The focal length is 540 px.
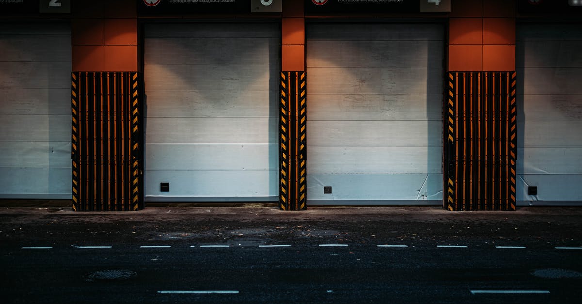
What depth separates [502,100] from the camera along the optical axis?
43.7 ft

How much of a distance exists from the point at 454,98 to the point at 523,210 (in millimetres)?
3326

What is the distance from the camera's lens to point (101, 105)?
1334cm

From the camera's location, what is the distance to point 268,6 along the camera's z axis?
1336 centimetres

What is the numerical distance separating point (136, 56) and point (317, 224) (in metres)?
6.22

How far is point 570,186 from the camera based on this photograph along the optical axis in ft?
45.8

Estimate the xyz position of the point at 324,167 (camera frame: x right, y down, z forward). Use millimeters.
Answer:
(885, 395, 14070)

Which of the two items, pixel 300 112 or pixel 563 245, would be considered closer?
pixel 563 245

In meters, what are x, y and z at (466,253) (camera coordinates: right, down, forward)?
(2.87, 1.66, 8.76)

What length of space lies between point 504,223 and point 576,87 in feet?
15.8

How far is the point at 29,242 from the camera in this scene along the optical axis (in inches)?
377

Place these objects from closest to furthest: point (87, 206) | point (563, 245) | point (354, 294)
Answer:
point (354, 294)
point (563, 245)
point (87, 206)

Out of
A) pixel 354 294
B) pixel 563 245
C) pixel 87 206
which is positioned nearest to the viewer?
pixel 354 294

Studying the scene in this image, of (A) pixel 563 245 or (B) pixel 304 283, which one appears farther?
(A) pixel 563 245

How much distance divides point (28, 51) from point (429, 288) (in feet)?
39.4

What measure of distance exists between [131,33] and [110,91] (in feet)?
5.08

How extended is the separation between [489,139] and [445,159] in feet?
3.80

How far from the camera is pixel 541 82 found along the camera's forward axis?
1384 centimetres

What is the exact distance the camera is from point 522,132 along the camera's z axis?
45.6 feet

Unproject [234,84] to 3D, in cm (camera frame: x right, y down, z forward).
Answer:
(-147, -176, 1399)

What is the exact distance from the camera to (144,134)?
553 inches

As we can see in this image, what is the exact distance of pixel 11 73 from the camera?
14016 millimetres

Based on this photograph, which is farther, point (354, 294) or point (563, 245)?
point (563, 245)
